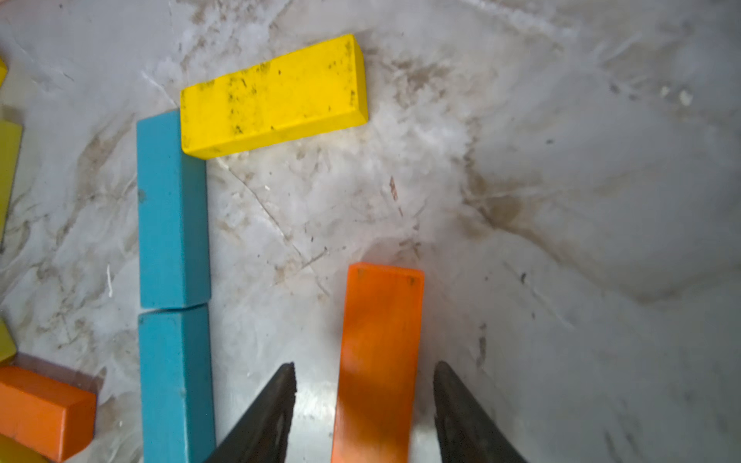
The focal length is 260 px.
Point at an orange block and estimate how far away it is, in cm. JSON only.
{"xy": [382, 325], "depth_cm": 9.4}
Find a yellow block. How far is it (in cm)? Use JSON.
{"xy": [297, 97], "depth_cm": 10.6}
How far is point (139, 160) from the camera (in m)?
0.130
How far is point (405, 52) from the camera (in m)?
0.109
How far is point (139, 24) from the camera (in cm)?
15.5
